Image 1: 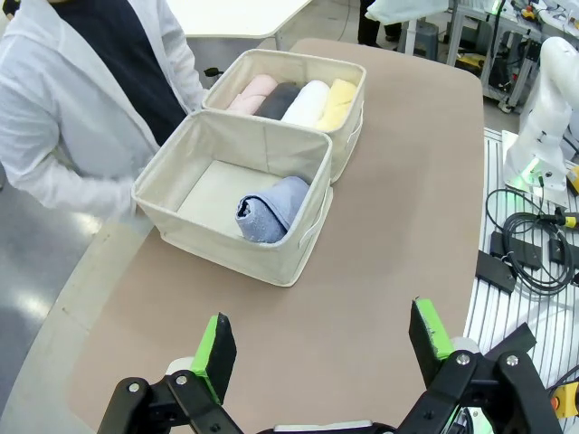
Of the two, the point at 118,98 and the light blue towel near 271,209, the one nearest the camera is the light blue towel near 271,209.
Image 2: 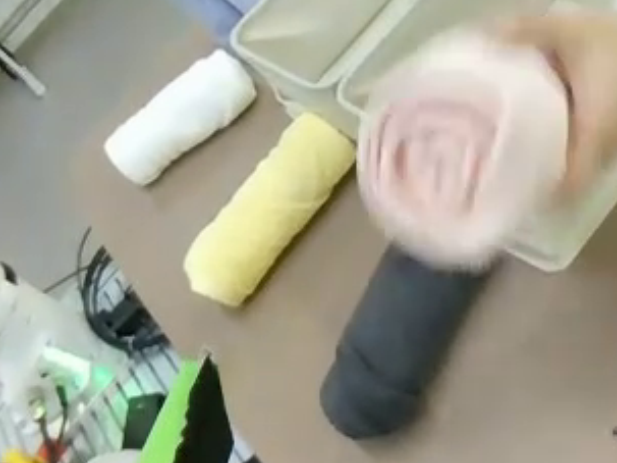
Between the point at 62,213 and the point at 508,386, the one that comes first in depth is the point at 508,386.
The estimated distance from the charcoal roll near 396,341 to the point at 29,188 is 283.7cm.
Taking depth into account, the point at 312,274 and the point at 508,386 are 25.1cm apart.
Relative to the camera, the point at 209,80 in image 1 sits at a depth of 158.7cm.
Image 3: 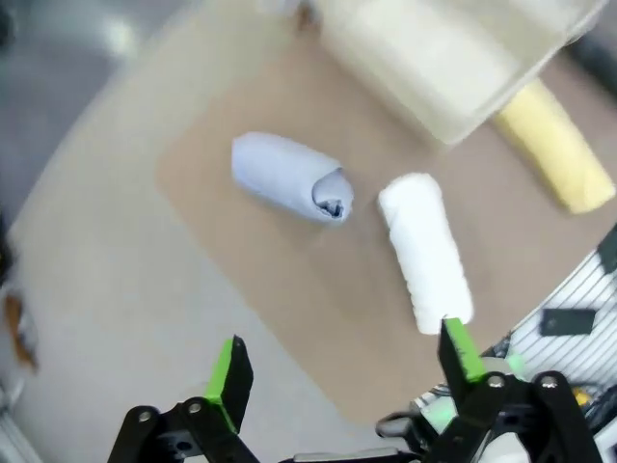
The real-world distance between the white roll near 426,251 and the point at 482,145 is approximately 19.9cm.
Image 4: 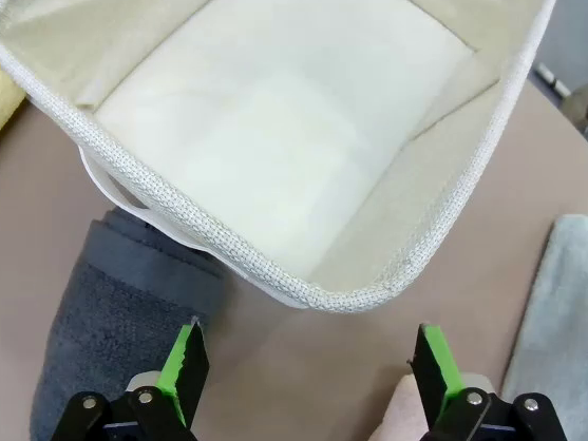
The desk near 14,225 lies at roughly 23.3cm from the camera.
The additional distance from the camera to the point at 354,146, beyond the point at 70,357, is 10.4cm.
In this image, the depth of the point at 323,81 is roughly 27.4cm.
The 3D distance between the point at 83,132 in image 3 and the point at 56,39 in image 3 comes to 84.6cm.
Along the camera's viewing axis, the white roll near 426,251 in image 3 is 42.2cm out.
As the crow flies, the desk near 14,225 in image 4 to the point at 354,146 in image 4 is 26.0cm.
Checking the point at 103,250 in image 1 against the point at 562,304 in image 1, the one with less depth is the point at 562,304 in image 1.
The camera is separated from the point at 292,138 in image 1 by 54.4cm.
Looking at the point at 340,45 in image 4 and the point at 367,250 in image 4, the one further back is the point at 340,45 in image 4.
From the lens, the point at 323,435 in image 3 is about 144.8cm away.
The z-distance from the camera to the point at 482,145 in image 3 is 46.9cm.
